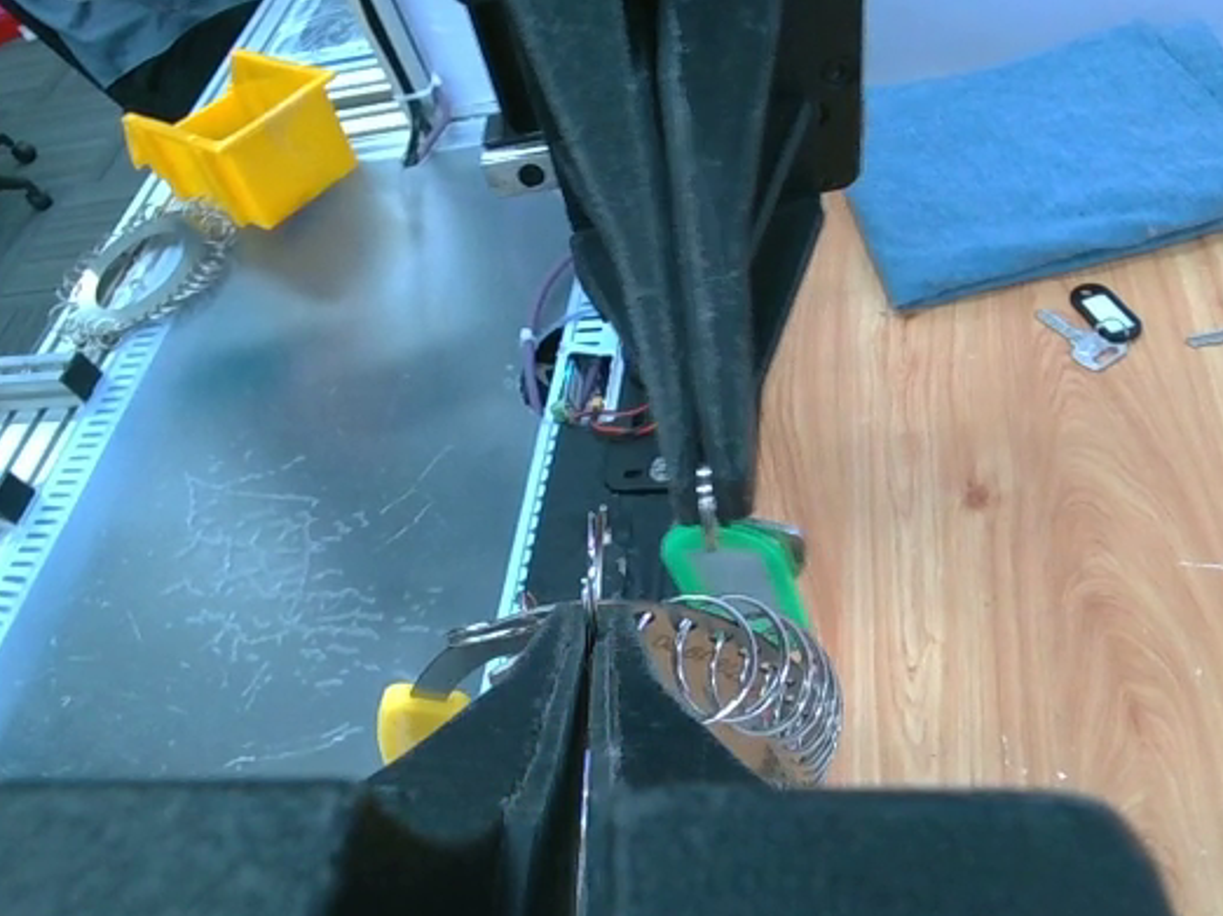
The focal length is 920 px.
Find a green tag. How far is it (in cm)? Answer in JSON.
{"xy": [750, 563], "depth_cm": 15.5}
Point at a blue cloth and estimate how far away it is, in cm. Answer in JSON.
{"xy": [1121, 141], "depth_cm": 54.9}
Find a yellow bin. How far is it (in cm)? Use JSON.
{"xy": [261, 151], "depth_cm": 69.6}
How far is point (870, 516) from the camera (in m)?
0.47
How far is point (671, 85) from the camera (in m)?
0.13
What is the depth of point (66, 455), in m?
0.66
